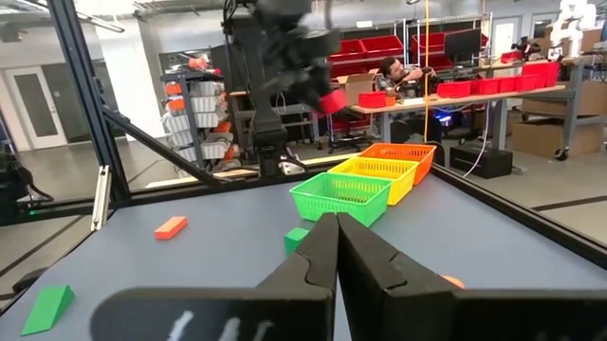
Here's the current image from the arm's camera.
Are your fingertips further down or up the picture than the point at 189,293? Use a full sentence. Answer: In the picture, the fingertips appear further up.
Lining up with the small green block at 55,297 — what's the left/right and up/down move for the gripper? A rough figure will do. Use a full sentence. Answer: The sideways and vertical offset from the gripper's axis to the small green block at 55,297 is 312mm left and 214mm down.
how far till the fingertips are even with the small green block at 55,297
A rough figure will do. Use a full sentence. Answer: For the fingertips to be even with the small green block at 55,297, the arm must advance 193mm.
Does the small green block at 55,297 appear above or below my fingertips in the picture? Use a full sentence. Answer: The small green block at 55,297 appears below the fingertips in the picture.
